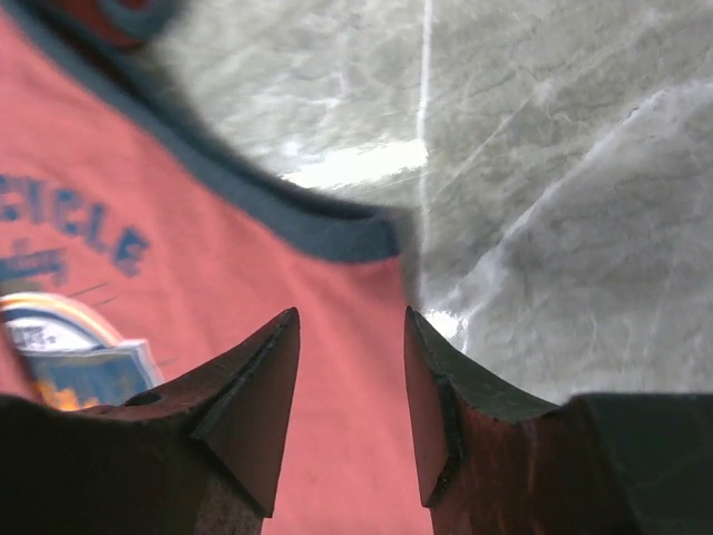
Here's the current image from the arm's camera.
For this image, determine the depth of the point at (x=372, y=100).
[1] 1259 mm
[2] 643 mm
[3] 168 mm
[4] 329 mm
3
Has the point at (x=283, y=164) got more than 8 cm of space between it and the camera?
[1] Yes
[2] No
1
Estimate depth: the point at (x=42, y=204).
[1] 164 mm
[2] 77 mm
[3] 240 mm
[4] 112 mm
3
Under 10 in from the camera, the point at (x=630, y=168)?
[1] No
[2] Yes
2
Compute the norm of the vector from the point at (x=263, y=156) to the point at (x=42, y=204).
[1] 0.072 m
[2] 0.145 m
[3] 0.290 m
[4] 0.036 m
2
